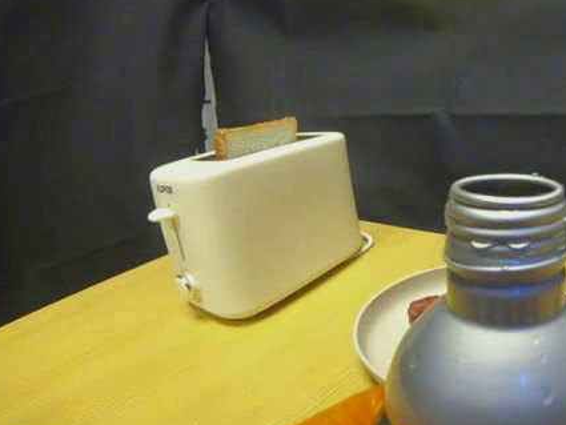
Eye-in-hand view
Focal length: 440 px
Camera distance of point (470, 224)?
0.083 metres
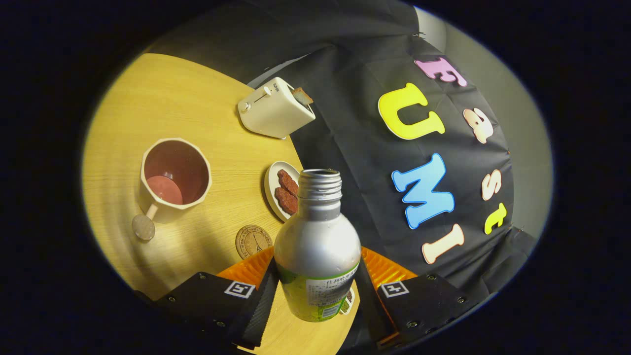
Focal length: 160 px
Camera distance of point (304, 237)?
0.093 metres
